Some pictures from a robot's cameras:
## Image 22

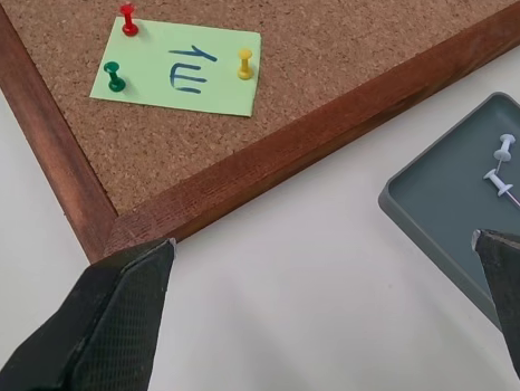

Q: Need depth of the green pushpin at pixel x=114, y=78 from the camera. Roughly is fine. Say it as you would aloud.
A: Eight inches
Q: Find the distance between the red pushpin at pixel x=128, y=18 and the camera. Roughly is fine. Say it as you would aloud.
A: Nine inches
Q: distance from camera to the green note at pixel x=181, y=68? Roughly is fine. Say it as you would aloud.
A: Eight inches
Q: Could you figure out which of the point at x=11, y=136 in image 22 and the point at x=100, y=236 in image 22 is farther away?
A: The point at x=11, y=136 in image 22
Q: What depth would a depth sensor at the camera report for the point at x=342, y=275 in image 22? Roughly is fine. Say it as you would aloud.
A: Seven inches
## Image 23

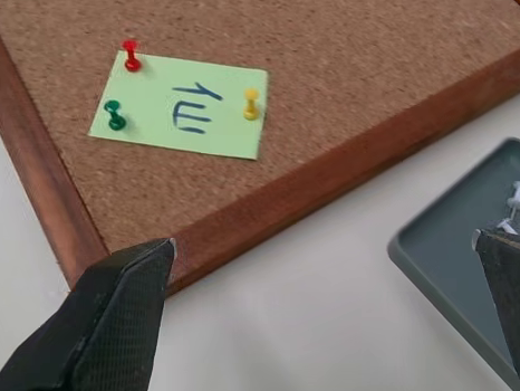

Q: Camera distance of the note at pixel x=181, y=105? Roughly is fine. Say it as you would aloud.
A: Eight inches
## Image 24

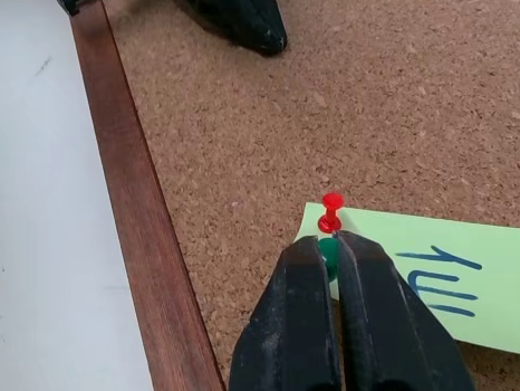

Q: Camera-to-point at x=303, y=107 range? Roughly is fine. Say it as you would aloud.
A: Seven inches
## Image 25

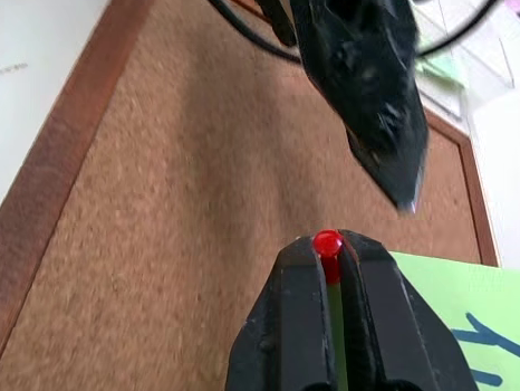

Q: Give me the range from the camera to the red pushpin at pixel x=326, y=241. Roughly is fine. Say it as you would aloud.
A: Four inches
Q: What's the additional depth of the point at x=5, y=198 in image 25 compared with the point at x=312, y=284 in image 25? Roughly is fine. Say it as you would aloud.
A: Three inches
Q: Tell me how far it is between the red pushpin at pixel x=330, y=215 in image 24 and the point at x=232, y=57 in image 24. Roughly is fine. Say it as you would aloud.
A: Four inches
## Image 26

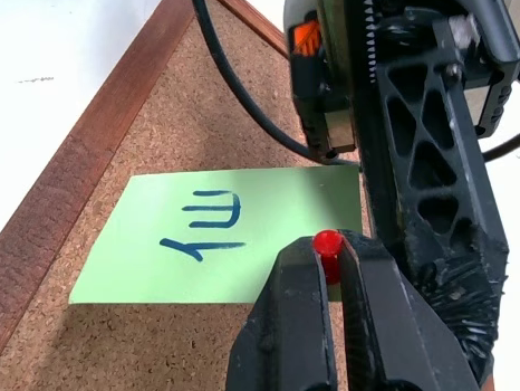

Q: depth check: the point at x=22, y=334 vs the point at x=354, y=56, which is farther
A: The point at x=22, y=334
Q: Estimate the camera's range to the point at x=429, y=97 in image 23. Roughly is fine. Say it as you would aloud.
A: Eight inches
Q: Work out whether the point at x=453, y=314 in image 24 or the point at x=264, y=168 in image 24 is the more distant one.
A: The point at x=264, y=168 in image 24
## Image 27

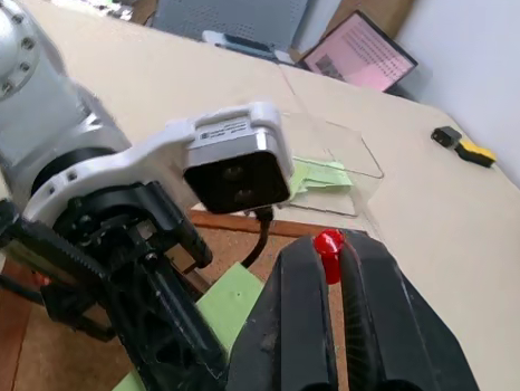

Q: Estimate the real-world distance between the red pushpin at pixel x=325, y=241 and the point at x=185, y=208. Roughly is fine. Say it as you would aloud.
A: Five inches
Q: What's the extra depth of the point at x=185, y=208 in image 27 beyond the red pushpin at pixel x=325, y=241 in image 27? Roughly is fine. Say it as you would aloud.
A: Five inches
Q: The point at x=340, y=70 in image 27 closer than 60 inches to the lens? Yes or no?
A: Yes
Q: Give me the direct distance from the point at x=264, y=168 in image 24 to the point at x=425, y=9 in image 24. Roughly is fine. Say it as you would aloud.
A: Four inches
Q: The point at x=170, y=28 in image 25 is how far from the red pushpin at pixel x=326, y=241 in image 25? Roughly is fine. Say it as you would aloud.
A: Seven inches
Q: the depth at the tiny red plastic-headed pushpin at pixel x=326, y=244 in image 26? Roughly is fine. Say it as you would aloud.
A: Four inches
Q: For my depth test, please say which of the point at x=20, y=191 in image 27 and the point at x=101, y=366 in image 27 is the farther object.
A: The point at x=101, y=366 in image 27
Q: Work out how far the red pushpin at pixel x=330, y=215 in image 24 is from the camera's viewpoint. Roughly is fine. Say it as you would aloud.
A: Five inches
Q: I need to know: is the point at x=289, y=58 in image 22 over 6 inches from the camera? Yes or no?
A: Yes
